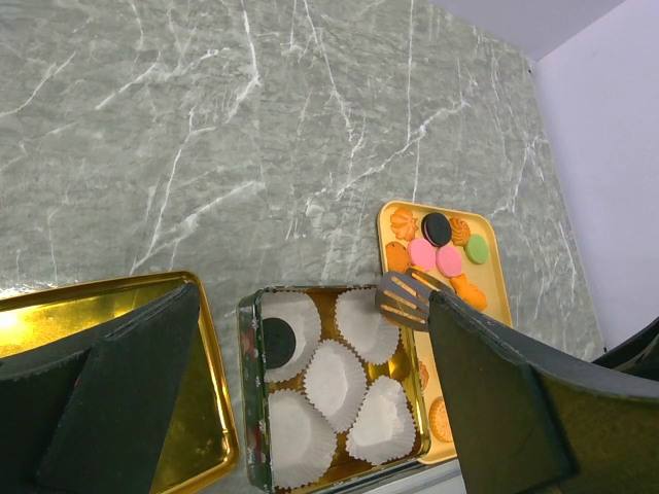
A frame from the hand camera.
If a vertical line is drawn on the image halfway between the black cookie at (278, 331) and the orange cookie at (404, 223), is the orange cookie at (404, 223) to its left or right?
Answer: right
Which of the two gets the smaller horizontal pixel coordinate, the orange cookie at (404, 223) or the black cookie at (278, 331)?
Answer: the black cookie
